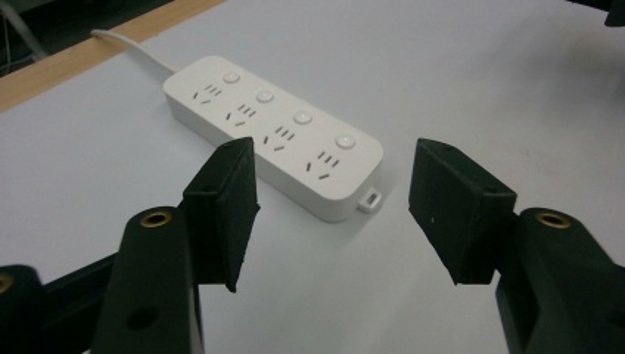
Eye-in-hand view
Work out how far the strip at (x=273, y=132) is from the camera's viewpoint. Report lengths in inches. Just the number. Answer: 9.9
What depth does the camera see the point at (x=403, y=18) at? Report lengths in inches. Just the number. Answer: 16.2
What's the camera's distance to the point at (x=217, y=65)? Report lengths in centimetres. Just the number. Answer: 30.2
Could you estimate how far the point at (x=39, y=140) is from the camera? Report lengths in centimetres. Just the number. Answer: 29.0
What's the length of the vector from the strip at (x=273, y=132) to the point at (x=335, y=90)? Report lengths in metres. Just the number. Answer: 0.106
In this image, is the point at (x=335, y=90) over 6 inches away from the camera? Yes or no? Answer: Yes.
